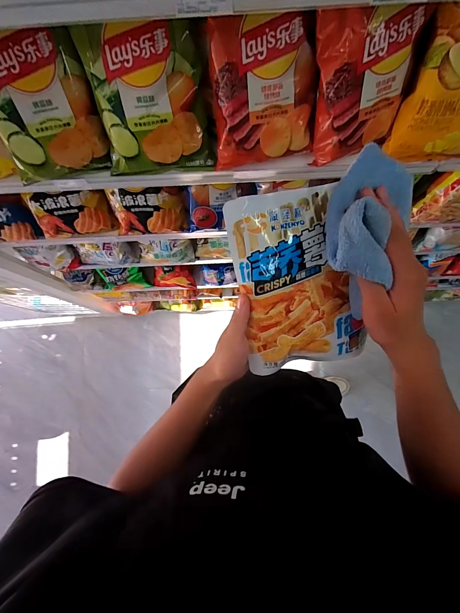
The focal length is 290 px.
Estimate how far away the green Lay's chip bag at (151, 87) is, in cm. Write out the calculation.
Opposite edges: (130, 21), (154, 172)
Physical size ≈ 21.1 cm
Size in the image = √((154 - 130)² + (172 - 21)²) = 153 px
Distance from the camera = focal length × physical size / size in the image = 290 × 21.1 / 153 = 40.0 cm
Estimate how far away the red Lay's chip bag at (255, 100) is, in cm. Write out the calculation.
Opposite edges: (259, 14), (259, 163)
Physical size ≈ 20.6 cm
Size in the image = 163 - 14 = 149 px
Distance from the camera = focal length × physical size / size in the image = 290 × 20.6 / 149 = 40.1 cm
